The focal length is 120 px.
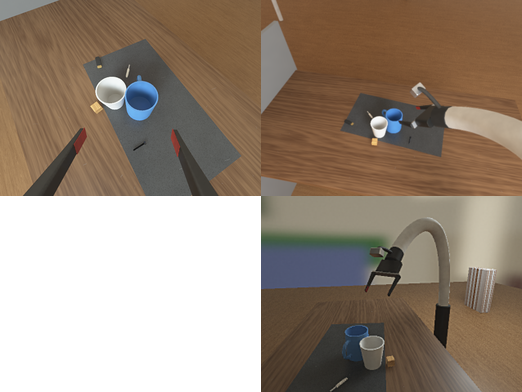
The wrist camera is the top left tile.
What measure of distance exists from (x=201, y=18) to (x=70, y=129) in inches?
80.68

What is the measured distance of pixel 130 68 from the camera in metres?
0.40

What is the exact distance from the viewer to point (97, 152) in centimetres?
30.3

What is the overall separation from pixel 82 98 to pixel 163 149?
278mm

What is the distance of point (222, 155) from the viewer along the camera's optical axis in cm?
29.5

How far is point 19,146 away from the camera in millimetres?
966

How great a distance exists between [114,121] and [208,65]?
37.8cm

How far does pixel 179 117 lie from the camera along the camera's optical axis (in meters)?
0.33

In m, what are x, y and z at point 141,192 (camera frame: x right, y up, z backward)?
(0.025, -0.220, -0.270)

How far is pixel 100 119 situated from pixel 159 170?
0.20 m

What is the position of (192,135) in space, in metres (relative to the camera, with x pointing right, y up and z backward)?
(0.171, -0.103, -0.314)

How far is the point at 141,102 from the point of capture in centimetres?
34.9

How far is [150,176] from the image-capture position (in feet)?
0.92

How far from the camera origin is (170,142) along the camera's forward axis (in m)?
0.31

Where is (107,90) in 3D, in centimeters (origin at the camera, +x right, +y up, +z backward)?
(-6.7, 2.2, -33.1)

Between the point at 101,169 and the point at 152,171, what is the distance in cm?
12.7

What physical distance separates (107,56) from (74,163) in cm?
34.9

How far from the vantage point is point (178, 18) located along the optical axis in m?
1.55
